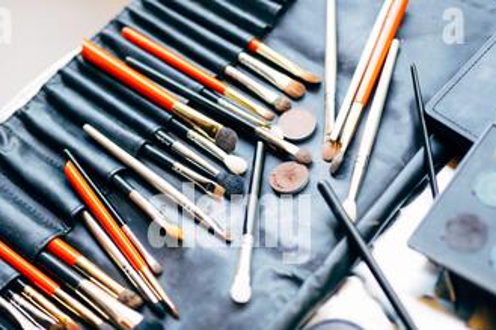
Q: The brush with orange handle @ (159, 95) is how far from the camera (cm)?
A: Approximately 74.2cm
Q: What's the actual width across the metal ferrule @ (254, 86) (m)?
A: Approximately 0.008m
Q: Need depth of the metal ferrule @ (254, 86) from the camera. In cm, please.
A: Approximately 75.0cm
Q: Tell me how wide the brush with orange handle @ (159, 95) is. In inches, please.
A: Approximately 0.4in
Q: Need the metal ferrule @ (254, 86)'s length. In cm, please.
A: Approximately 4.0cm
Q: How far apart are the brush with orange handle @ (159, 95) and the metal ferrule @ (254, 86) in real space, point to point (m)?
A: Approximately 0.063m
